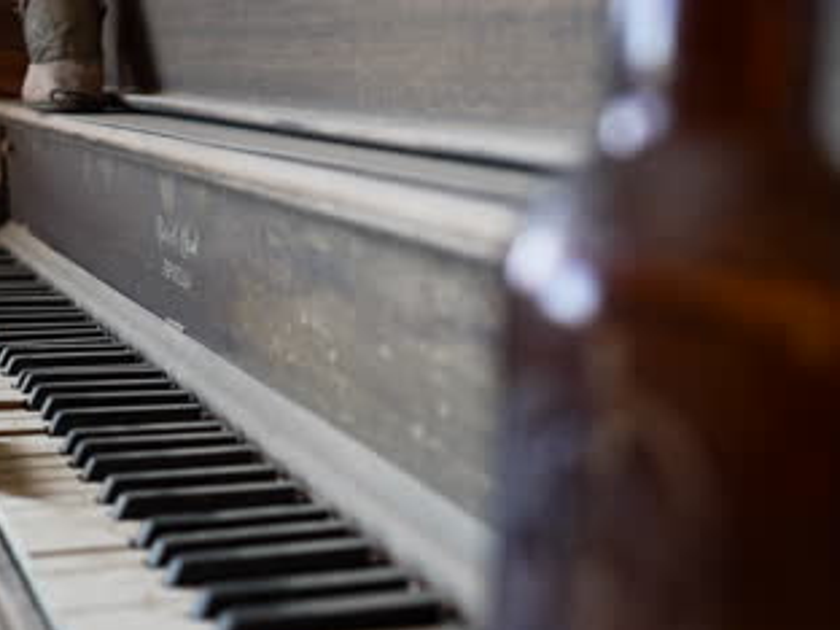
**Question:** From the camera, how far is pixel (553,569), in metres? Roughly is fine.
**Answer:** I'd estimate 0.62 metres.

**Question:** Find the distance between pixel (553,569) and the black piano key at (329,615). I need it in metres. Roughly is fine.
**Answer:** 0.20 metres or so.

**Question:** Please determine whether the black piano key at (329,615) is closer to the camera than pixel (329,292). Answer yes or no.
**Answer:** yes

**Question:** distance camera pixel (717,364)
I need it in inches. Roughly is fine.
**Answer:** I'd say 23 inches.

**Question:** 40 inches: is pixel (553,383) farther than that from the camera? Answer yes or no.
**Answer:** no

